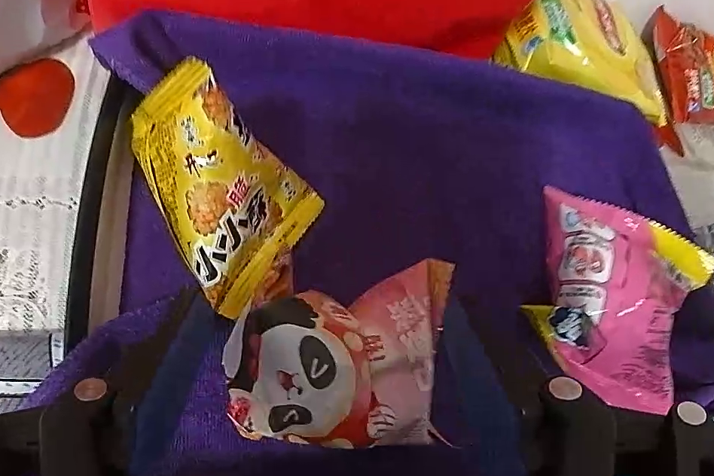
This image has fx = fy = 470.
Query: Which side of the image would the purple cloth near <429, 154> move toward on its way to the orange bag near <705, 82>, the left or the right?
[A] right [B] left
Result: [A]
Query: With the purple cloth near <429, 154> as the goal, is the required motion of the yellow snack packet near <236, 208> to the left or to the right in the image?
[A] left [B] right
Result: [B]
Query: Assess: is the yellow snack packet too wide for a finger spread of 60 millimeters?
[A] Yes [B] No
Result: [B]
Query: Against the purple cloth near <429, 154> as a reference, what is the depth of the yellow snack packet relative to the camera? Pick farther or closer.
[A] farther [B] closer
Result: [B]
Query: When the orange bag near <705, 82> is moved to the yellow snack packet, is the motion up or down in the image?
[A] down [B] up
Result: [A]
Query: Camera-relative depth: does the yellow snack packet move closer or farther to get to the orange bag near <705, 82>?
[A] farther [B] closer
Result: [A]
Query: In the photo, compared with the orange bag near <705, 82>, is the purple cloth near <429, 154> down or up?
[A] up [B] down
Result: [B]
